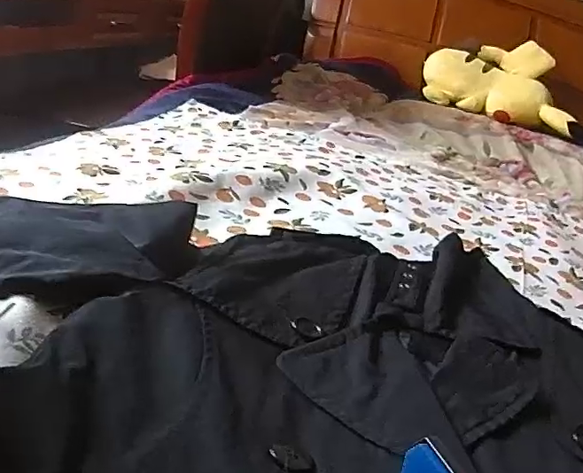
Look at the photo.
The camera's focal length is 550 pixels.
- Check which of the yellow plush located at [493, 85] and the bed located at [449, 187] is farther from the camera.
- the yellow plush
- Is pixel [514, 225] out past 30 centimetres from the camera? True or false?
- true
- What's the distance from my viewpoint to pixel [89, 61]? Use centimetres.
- 153.4 centimetres
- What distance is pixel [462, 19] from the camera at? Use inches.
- 66.9 inches
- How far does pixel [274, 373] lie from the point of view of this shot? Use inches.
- 13.7 inches
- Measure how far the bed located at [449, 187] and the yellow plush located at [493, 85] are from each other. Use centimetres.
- 78.5 centimetres
